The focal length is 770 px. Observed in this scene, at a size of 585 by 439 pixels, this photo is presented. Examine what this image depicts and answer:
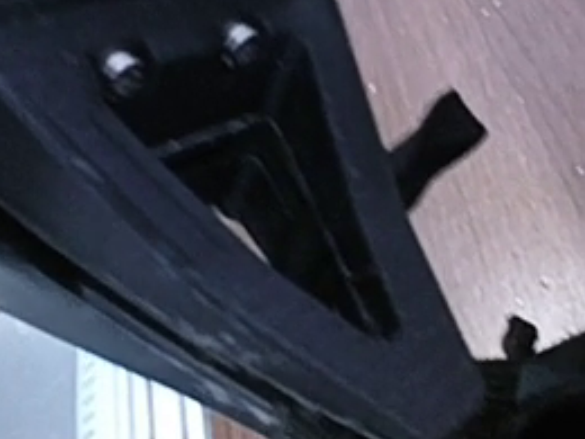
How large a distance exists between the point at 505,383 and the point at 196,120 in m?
0.070

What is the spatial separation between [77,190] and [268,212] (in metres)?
0.044

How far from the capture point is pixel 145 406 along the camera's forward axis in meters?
0.369

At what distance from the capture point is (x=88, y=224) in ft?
0.301

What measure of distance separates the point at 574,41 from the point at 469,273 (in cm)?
7.9

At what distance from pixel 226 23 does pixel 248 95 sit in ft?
0.043

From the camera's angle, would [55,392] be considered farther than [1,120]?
Yes

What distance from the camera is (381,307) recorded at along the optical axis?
4.07 inches

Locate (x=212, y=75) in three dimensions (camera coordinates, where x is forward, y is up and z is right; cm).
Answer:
(10.9, 2.1, -1.2)

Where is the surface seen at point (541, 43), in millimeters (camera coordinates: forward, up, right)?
(232, 56, 80)

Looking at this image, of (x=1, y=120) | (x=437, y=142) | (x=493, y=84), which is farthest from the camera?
(x=493, y=84)

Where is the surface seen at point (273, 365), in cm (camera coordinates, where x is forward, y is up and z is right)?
(9.2, -1.8, -0.2)

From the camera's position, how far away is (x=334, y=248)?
11.2cm

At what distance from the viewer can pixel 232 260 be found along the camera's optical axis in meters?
0.092

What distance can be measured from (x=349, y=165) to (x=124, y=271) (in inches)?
1.44

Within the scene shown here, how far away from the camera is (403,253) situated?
0.106 metres

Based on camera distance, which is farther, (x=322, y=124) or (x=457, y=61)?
(x=457, y=61)

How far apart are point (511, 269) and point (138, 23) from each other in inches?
5.81

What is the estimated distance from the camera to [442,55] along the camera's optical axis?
27.2 cm

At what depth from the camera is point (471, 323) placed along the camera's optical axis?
0.221m

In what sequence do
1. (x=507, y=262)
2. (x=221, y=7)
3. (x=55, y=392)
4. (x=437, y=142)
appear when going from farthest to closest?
(x=55, y=392) → (x=507, y=262) → (x=437, y=142) → (x=221, y=7)

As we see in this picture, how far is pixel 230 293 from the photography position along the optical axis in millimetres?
91

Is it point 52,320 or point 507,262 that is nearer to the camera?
point 52,320
